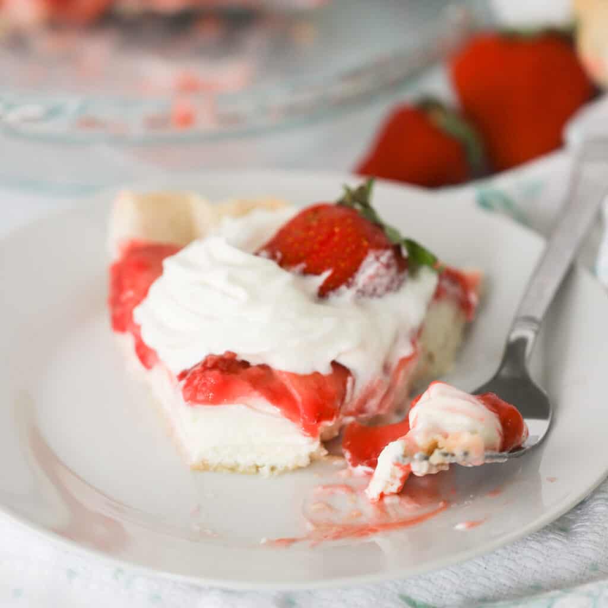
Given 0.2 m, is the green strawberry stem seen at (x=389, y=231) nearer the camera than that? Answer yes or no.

no

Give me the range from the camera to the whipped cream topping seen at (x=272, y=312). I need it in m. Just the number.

0.349

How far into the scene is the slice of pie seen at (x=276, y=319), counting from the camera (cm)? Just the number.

34.8

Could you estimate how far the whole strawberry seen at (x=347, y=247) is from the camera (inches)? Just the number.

14.5

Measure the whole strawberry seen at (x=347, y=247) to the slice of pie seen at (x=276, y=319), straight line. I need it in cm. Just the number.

3.4

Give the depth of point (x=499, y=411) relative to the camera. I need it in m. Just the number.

0.326

